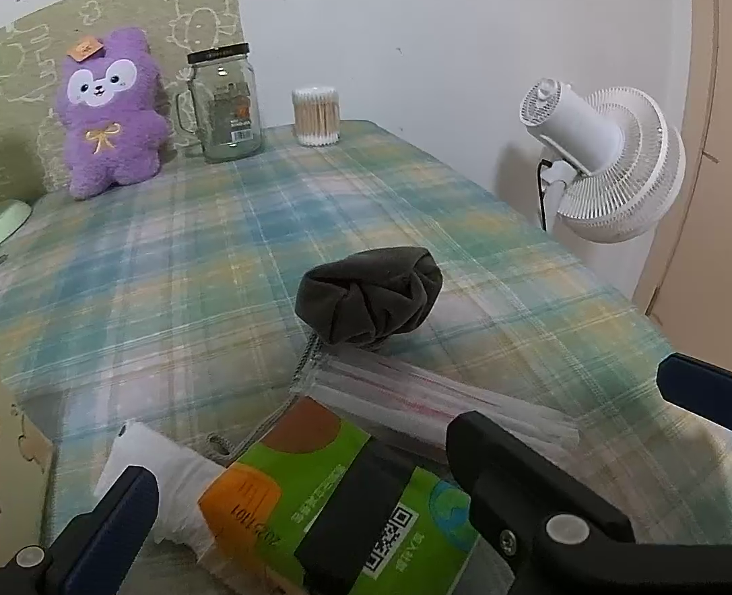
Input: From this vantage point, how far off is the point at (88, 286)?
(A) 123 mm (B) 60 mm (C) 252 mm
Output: C
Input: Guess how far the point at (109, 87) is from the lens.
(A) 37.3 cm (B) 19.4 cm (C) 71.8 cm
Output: A
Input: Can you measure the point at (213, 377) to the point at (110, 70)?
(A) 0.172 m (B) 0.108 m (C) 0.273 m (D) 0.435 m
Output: D
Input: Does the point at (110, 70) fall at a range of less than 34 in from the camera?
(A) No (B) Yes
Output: B
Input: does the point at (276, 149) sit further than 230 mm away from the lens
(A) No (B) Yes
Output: B
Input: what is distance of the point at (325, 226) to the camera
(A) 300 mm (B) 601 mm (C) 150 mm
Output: A
